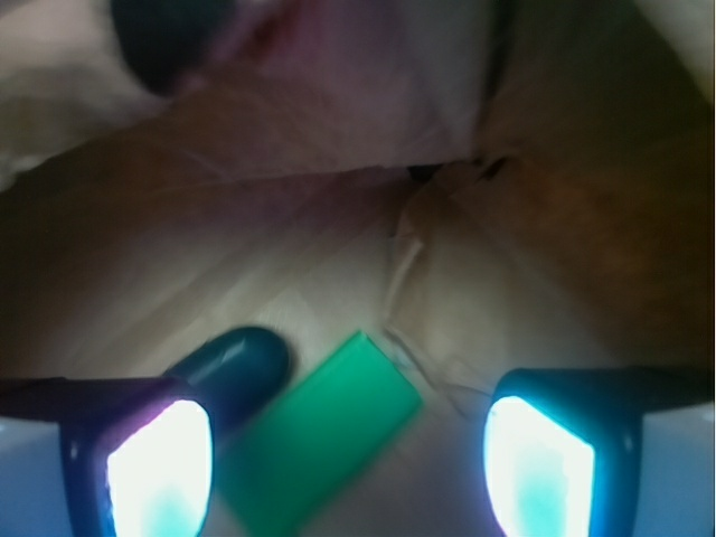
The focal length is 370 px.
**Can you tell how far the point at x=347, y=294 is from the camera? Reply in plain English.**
Estimated at 13.0 cm.

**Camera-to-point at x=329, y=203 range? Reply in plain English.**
Approximately 13.7 cm.

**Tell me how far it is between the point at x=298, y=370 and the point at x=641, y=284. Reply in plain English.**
roughly 11.7 cm

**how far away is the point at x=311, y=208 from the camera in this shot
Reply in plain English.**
13.6 cm.

